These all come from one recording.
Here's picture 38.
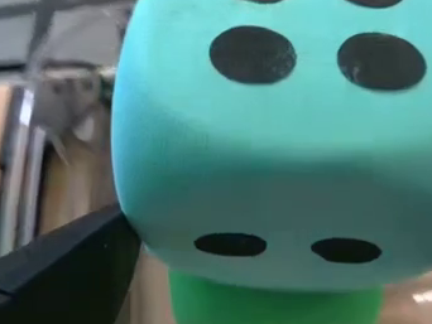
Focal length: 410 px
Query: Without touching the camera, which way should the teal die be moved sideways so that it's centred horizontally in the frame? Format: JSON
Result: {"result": "left"}
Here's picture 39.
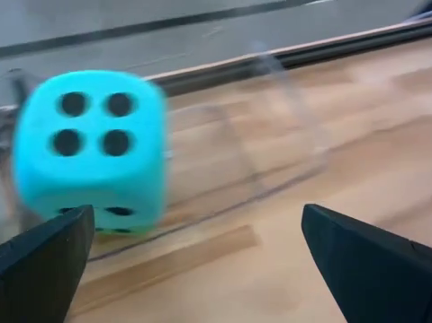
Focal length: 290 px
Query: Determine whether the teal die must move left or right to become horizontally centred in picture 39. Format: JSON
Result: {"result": "right"}
